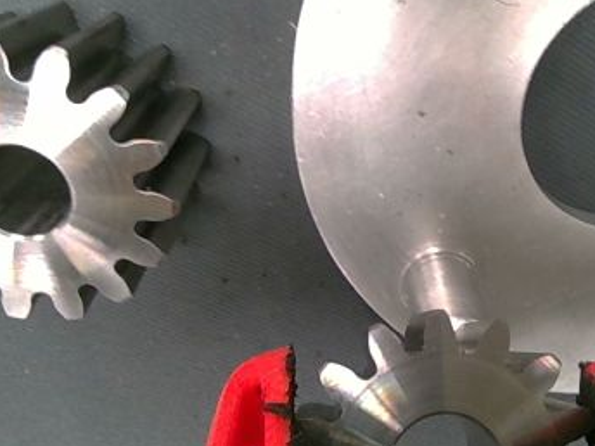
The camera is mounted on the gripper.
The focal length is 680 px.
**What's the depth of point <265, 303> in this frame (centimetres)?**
The camera is 15.7 cm from point <265, 303>.

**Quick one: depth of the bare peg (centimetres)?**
Its depth is about 13.0 cm.

